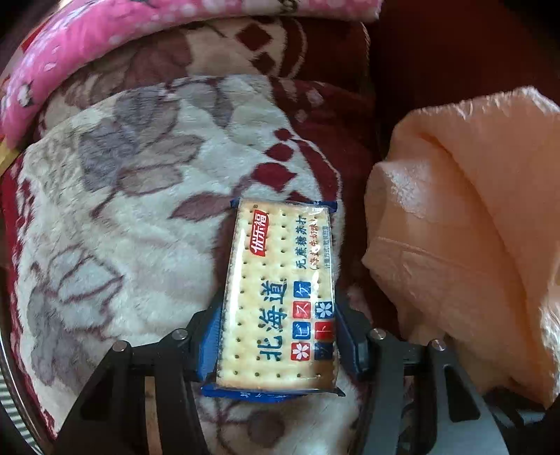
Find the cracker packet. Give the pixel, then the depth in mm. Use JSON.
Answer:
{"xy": [280, 297], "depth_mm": 104}

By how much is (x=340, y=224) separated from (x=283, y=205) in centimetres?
5.5

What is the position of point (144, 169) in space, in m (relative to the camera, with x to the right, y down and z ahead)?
(-0.107, -0.052, 0.141)

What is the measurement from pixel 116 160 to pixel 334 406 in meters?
0.252

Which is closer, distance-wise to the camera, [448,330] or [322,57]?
[448,330]

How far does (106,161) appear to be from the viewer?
135mm

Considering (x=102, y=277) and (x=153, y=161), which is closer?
(x=102, y=277)

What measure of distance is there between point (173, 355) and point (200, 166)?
0.137m

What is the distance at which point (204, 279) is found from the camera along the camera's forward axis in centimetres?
12.3

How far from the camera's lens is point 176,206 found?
138mm

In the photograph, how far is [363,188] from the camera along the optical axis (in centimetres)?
18.0

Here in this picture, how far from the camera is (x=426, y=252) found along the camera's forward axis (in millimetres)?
102

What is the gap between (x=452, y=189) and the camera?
102mm

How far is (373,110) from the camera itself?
8.03 inches

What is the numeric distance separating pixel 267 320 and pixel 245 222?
0.184 feet

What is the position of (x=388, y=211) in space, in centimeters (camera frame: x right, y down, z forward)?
(7.0, -1.5, 12.4)

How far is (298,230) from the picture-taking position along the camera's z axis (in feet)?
0.407

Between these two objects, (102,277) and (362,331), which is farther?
(102,277)
